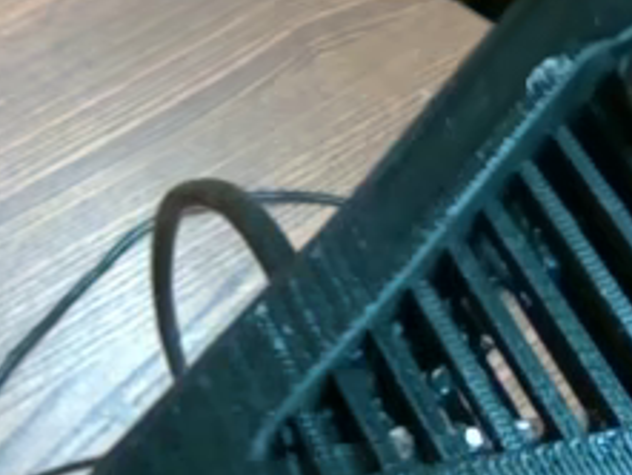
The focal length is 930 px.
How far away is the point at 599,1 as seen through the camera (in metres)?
0.086

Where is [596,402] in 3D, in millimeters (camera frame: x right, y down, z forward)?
(24, 14, 77)

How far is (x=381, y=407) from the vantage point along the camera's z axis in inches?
3.26

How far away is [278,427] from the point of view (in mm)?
82

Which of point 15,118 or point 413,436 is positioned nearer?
point 413,436

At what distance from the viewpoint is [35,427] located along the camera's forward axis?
456 millimetres

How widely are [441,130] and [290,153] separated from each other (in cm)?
45.0

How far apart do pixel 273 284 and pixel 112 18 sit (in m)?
0.486

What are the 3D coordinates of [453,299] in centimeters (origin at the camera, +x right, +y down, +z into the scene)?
(1.3, 0.6, 8.5)

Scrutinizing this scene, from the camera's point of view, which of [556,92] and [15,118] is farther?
[15,118]

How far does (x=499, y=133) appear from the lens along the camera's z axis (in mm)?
85

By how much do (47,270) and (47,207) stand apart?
3.4 cm

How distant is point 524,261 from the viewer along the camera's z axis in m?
0.083

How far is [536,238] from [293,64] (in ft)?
1.586

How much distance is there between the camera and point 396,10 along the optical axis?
0.585 meters

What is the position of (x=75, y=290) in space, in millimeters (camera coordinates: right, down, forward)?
(-116, 27, 483)

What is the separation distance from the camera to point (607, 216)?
82 millimetres

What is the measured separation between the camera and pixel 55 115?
518 millimetres

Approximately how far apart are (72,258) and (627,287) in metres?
0.435
